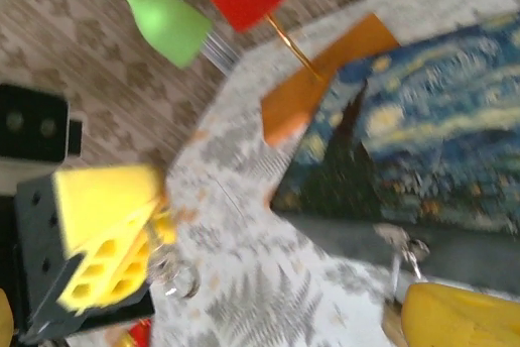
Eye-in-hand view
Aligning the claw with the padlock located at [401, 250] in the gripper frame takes 13 cm to the right and 9 cm down.
